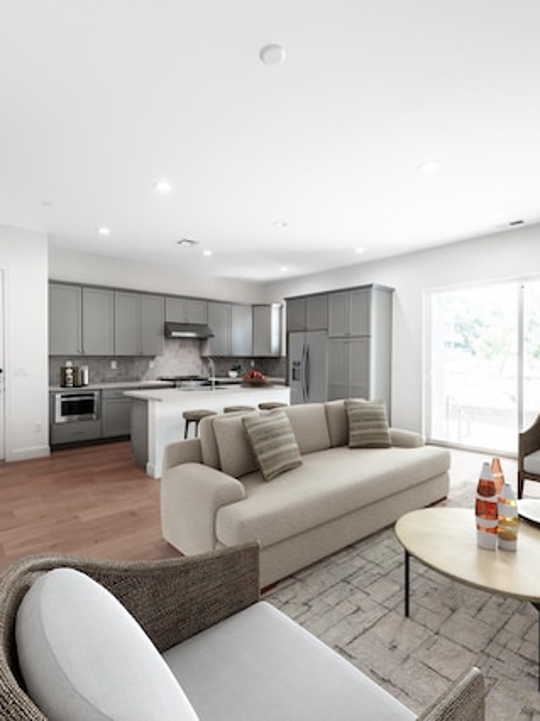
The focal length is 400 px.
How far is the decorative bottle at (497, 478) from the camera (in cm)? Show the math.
Endpoints: (492, 457), (500, 495)
Real size ≈ 20.7 cm
Size in the image = √((500 - 492)² + (495 - 457)²) = 39 px
Depth = focal length · real size / size in the image = 400 · 20.7 / 39 = 212.3 cm
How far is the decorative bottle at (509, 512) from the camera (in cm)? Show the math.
Endpoints: (509, 483), (508, 551)
Real size ≈ 32.7 cm
Size in the image = √((509 - 508)² + (551 - 483)²) = 68 px
Depth = focal length · real size / size in the image = 400 · 32.7 / 68 = 192.4 cm
